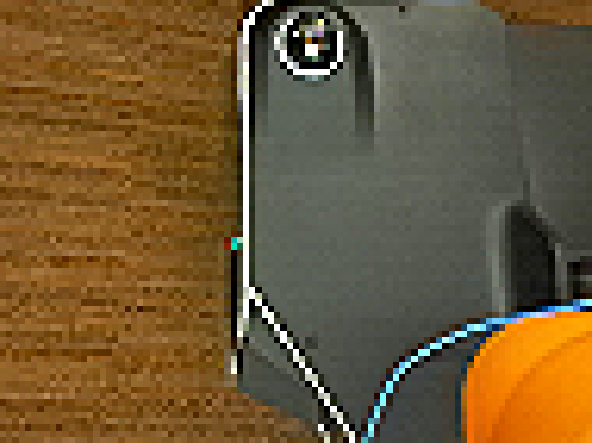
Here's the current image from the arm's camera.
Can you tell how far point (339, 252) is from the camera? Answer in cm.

42.2 centimetres

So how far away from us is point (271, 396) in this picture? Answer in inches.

16.8 inches

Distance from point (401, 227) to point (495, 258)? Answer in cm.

7.7 centimetres

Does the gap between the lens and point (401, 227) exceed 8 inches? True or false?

True

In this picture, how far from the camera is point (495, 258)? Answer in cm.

42.0 centimetres

